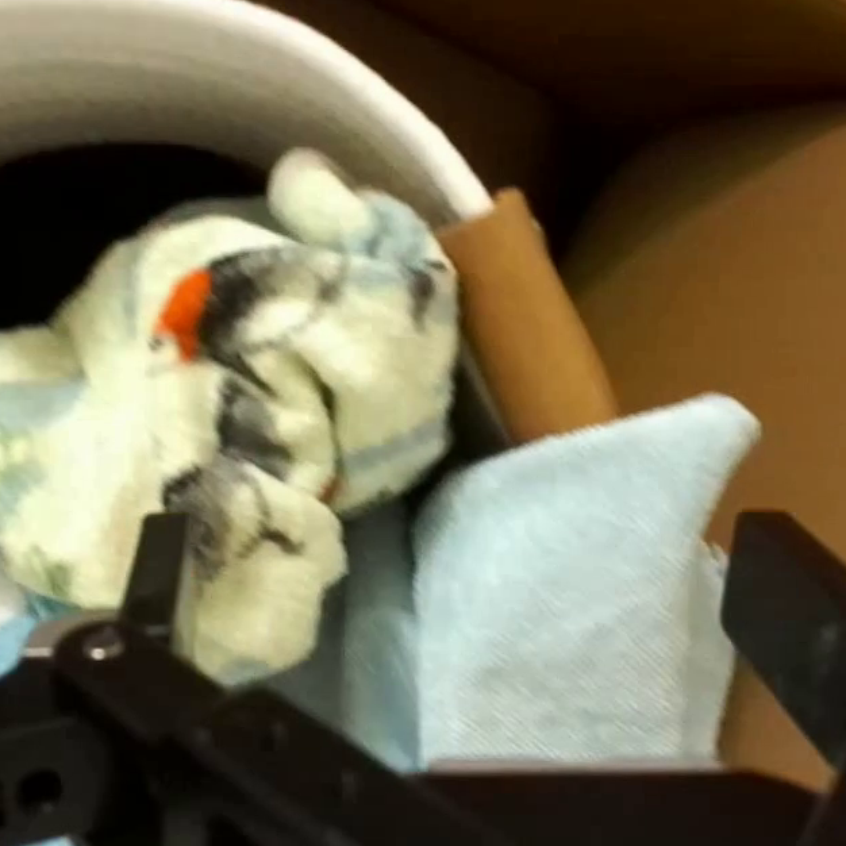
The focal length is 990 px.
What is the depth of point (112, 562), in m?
0.26
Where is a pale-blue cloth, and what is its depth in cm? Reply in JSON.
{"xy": [568, 595], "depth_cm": 26.2}
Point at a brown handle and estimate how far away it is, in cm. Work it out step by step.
Position in the image: (527, 325)
Endpoints: (480, 218), (567, 432)
Span in the image = √((567 − 480)² + (432 − 218)²) = 231 px
Physical span ≈ 6.0 cm
Distance from the camera = focal length × physical span / span in the image = 990 × 6.0 / 231 = 25.7 cm
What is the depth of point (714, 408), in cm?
25.7
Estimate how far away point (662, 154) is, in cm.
53.1
